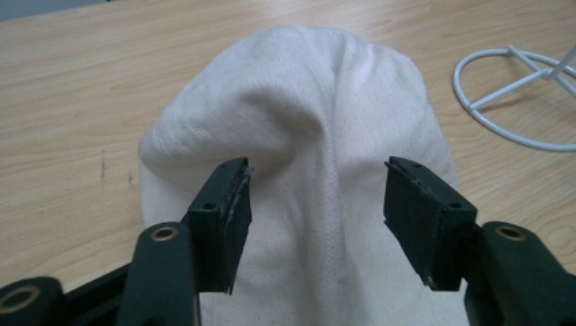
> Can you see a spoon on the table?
No, there's no spoon in view.
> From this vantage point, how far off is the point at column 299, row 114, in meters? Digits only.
0.120
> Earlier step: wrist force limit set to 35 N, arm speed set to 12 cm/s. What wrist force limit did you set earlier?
35 N
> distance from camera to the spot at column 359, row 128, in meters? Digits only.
0.149
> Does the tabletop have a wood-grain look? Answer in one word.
Yes
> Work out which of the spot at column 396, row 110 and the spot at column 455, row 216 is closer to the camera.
spot at column 455, row 216
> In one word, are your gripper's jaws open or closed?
Open
